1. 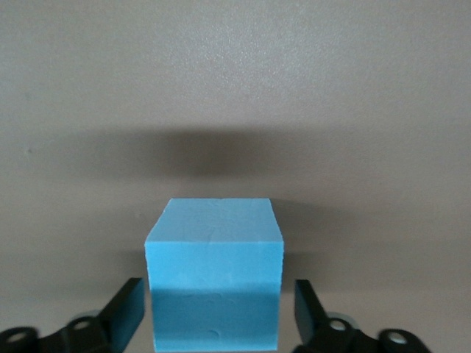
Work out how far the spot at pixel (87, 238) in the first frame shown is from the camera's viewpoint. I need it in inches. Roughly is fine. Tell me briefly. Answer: Looks like 7 in.
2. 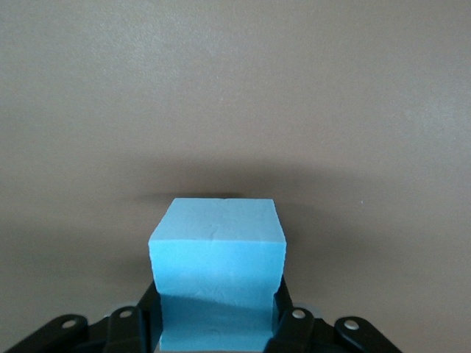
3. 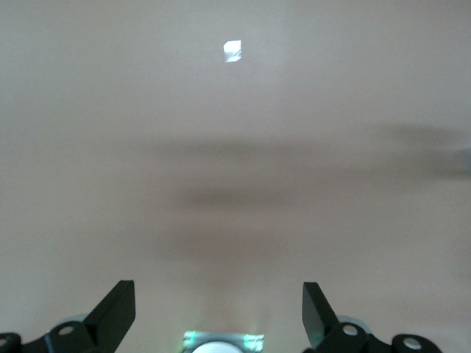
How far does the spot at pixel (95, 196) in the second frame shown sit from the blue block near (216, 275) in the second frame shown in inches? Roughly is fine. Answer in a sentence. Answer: I get 4 in.
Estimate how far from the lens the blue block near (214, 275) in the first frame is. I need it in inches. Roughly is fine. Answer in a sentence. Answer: It's about 5 in away.
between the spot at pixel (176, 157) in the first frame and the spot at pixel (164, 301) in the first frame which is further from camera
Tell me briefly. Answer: the spot at pixel (176, 157) in the first frame
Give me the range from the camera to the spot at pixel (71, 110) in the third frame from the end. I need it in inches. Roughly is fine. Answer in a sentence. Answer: I'd estimate 6 in.
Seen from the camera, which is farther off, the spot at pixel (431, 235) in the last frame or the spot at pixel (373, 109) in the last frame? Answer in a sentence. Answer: It's the spot at pixel (431, 235) in the last frame.
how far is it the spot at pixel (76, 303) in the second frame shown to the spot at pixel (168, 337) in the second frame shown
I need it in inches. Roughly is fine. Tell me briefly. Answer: Approximately 4 in.
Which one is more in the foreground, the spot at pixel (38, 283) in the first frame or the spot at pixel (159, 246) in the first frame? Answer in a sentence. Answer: The closer one is the spot at pixel (159, 246) in the first frame.
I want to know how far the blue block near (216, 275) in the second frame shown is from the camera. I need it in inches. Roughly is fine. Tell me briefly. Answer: About 5 in from the camera.
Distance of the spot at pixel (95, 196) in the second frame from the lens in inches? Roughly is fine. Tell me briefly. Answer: About 7 in.
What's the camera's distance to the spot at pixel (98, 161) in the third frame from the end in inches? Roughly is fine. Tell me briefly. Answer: Maybe 6 in.
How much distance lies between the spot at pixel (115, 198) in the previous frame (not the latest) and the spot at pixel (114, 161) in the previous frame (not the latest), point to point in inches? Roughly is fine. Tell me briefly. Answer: Estimated: 1 in.
